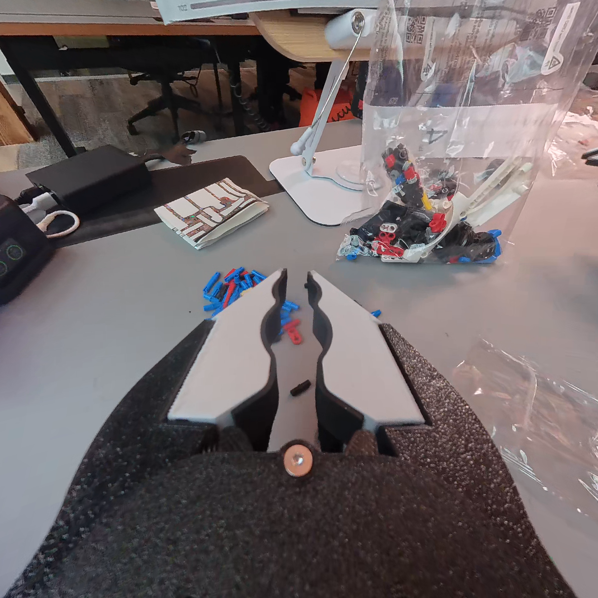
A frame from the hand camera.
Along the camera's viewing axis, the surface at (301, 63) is 2.17 meters out.
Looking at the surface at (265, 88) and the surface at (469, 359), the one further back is the surface at (265, 88).
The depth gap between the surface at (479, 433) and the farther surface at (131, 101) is 2.18 meters.
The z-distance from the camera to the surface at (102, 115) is 2.03 meters.
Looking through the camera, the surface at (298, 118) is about 2.13 meters away.
